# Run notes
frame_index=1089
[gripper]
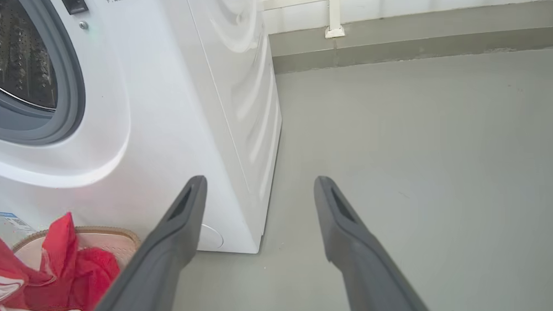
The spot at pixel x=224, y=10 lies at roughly 333 millimetres from the camera.
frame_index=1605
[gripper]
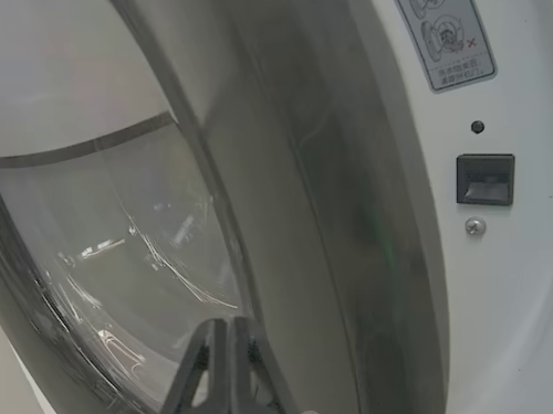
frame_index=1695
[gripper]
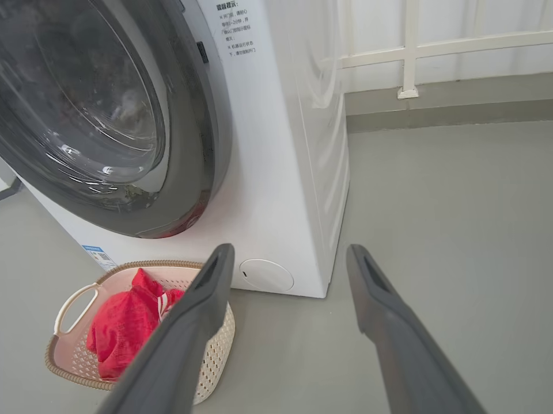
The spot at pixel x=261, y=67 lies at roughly 273 millimetres from the camera.
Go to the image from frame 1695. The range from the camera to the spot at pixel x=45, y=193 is 485 millimetres.
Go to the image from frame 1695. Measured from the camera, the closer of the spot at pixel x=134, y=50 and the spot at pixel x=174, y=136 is the spot at pixel x=134, y=50.
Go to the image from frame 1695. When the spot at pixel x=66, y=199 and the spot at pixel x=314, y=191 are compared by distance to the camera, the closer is the spot at pixel x=314, y=191.
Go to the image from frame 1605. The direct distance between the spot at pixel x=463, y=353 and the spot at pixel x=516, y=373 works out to 25 millimetres.
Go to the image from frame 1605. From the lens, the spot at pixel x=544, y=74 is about 180 millimetres away.
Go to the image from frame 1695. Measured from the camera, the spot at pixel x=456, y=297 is 458 millimetres away.
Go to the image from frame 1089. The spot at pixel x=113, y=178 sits 363 millimetres from the camera.
